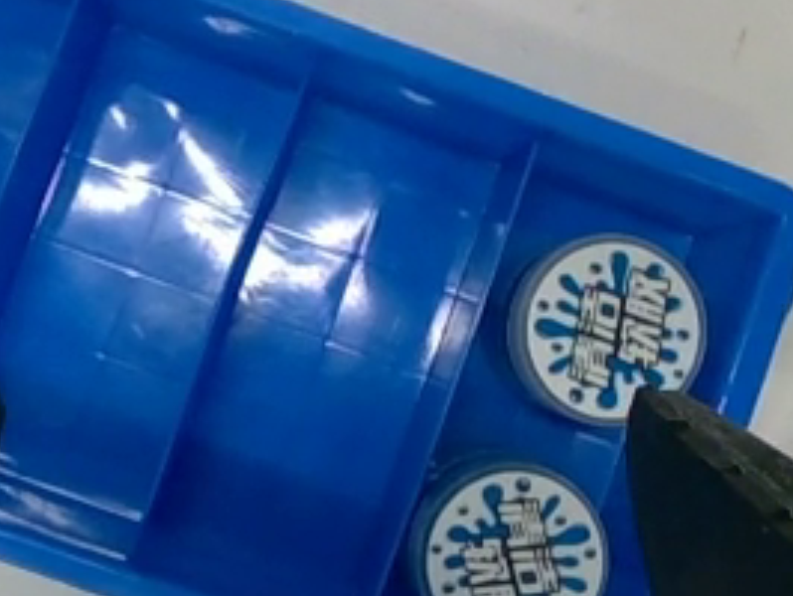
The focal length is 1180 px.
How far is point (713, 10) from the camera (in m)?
0.473
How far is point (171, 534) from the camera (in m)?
0.440
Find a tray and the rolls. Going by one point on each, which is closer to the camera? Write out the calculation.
Tray: pixel (114, 233), depth ≈ 44.9 cm
Rolls: pixel (514, 555), depth ≈ 38.2 cm
Comparison: 38.2 < 44.9
Closer: rolls
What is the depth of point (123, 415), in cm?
44.6
